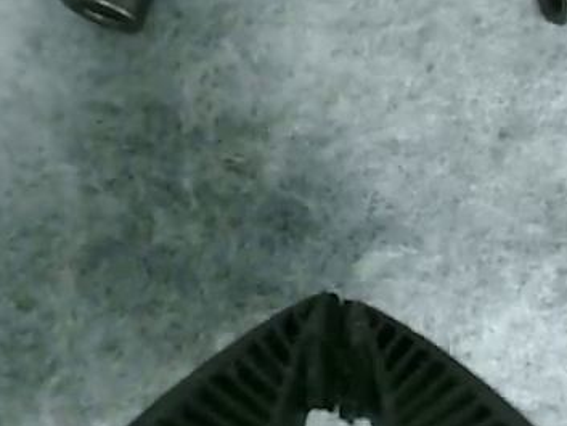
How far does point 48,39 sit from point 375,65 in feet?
0.239

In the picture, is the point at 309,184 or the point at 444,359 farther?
the point at 309,184

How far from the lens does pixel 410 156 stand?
15.8 cm

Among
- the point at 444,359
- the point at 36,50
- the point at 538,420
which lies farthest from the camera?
the point at 36,50

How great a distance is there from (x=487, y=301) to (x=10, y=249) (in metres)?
0.101

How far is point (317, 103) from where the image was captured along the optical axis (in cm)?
16.2

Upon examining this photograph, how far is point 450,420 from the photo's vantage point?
97 mm

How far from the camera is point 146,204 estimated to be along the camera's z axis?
16.2 cm

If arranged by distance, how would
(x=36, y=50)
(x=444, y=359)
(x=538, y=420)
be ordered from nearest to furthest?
1. (x=444, y=359)
2. (x=538, y=420)
3. (x=36, y=50)

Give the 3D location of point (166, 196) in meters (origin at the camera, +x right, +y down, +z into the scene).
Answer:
(-0.025, -0.004, 0.162)

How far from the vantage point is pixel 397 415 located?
100 millimetres

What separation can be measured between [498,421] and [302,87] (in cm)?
9.2

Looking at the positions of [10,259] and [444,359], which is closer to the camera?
[444,359]

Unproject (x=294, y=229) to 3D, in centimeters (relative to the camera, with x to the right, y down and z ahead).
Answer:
(0.2, 0.3, 15.8)

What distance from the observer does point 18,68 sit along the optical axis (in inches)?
6.69

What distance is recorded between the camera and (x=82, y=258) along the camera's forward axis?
0.529 ft

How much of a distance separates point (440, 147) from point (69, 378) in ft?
0.299

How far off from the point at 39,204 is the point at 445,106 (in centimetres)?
9.0

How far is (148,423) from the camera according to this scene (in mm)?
98

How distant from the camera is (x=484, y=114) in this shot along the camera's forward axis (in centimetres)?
15.8

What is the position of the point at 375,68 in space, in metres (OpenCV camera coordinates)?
(0.021, -0.033, 0.162)

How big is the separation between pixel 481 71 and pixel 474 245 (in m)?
0.040
